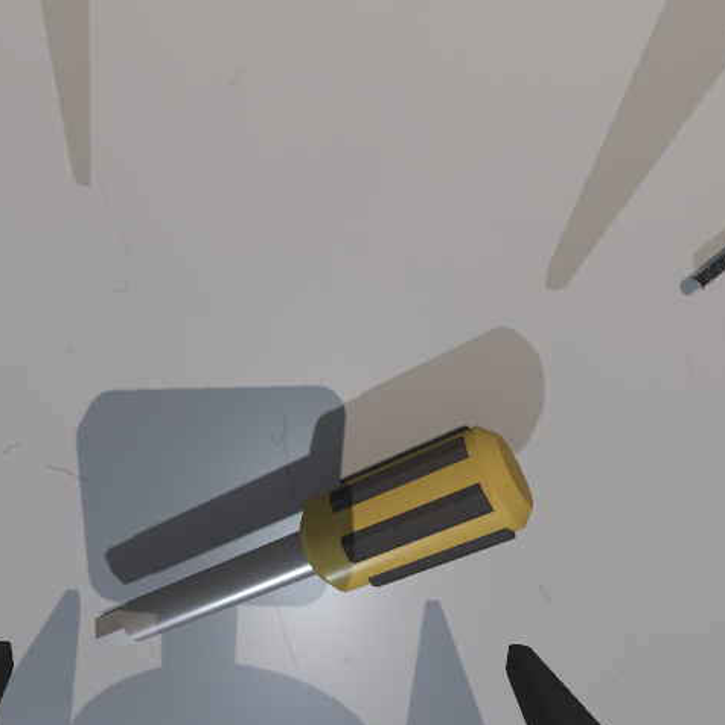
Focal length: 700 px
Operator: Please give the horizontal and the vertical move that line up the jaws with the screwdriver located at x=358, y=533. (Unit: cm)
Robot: right: 1.9; up: 0.5
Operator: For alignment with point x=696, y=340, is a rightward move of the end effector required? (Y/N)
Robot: Y
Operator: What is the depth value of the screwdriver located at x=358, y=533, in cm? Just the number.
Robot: 13.5
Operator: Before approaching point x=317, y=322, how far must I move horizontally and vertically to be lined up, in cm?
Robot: right: 1.1; up: 4.3
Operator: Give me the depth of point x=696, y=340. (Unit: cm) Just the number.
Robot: 12.6
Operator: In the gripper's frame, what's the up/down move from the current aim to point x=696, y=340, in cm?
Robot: up: 4.3
